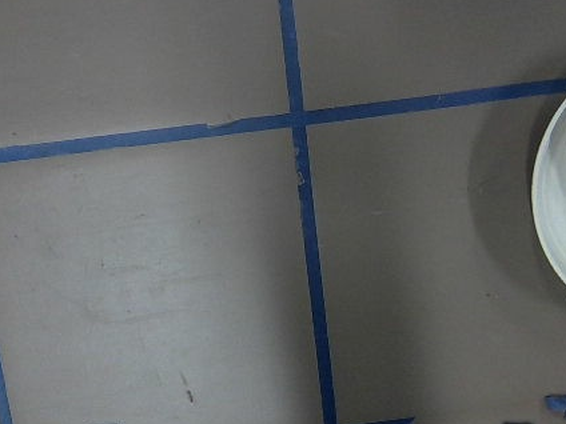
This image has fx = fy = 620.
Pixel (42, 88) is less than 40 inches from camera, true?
Yes.
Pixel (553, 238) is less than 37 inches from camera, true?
Yes.
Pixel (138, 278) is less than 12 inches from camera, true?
No.
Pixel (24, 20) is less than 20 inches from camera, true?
Yes.
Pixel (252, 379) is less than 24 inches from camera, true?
Yes.
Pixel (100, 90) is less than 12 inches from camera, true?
No.
